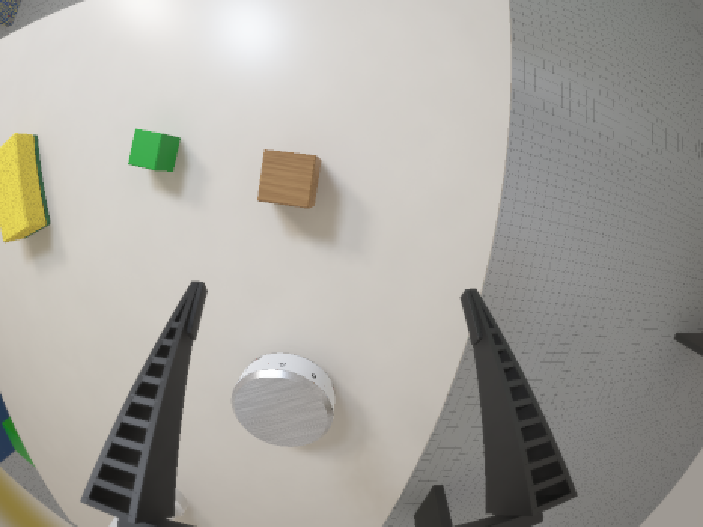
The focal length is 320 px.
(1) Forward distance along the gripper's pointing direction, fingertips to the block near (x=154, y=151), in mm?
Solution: 117 mm.
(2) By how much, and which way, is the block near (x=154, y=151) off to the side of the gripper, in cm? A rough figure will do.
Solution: Left: 13 cm.
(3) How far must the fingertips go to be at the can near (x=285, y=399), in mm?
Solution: 145 mm.
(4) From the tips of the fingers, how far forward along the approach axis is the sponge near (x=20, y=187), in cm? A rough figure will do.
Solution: 12 cm.
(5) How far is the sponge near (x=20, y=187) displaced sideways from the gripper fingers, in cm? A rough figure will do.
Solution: Left: 32 cm.
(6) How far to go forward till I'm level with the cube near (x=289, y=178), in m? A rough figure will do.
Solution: 0.09 m.
